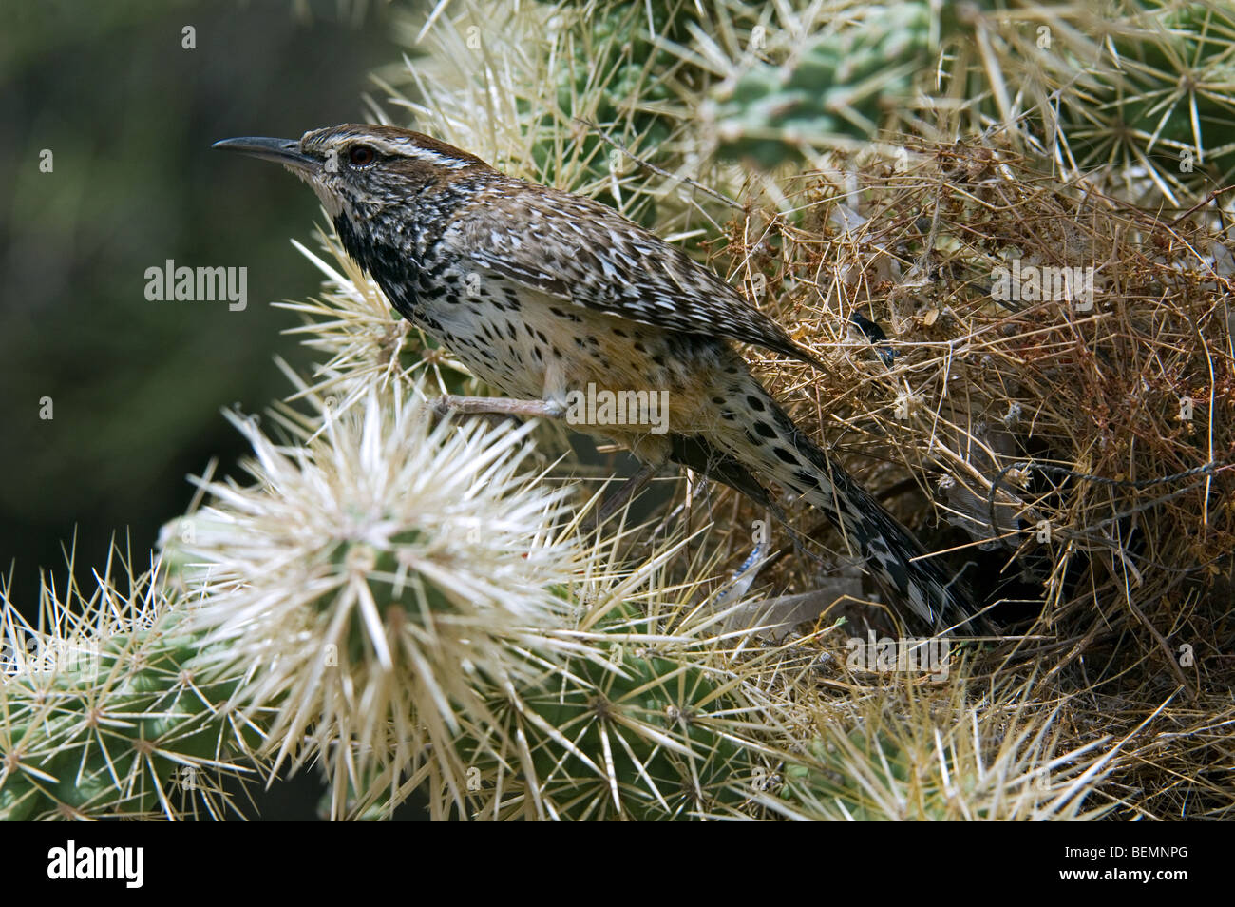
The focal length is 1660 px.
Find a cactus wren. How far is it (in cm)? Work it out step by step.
Location: (592, 321)
Opposite edges: (221, 143), (975, 612)
Span in pixels = √((975 − 221)² + (612 − 143)²) = 888 px
Actual span ≈ 19.5 cm
Distance from the camera = focal length × actual span / span in pixels = 1660 × 19.5 / 888 = 36.5 cm
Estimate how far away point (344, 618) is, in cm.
26.0
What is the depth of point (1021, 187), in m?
0.346
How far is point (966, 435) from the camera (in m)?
0.344
